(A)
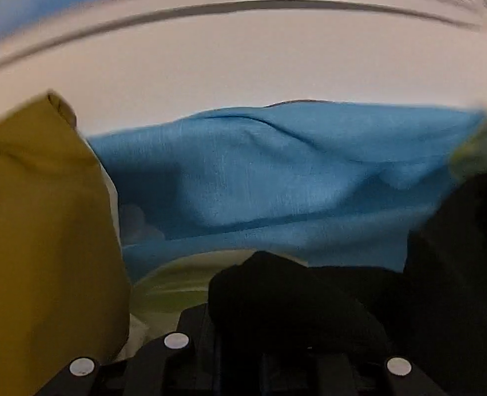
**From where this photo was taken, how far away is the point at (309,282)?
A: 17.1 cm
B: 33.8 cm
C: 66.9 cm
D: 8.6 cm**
D: 8.6 cm

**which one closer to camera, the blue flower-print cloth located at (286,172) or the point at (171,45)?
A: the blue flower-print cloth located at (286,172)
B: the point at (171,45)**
B: the point at (171,45)

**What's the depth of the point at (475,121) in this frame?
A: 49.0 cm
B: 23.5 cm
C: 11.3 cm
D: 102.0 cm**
B: 23.5 cm

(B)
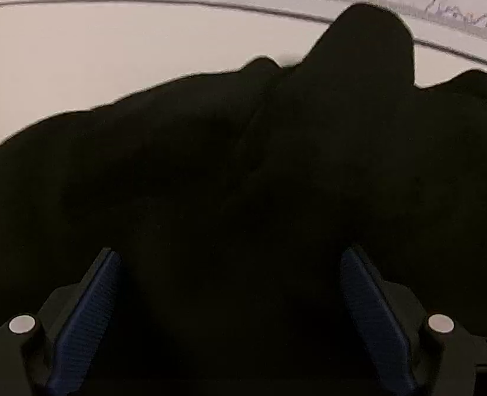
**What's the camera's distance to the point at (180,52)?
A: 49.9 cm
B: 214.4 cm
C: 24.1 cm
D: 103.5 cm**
C: 24.1 cm

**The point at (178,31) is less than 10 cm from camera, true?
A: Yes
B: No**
B: No

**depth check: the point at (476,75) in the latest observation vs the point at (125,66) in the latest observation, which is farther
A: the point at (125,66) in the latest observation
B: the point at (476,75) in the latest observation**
A: the point at (125,66) in the latest observation

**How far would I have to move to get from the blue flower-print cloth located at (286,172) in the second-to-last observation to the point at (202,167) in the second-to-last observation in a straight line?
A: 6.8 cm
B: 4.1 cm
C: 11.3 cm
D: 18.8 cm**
A: 6.8 cm

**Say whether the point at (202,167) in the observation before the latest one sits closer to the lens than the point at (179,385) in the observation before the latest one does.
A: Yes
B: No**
B: No

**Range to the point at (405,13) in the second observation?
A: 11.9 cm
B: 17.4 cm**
B: 17.4 cm

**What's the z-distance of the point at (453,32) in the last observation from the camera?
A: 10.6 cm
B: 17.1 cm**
B: 17.1 cm

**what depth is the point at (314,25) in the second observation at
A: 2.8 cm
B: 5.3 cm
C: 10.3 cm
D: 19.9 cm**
D: 19.9 cm

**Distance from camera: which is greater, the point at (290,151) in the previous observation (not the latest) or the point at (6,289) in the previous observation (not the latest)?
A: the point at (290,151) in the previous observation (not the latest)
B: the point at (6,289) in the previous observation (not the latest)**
A: the point at (290,151) in the previous observation (not the latest)

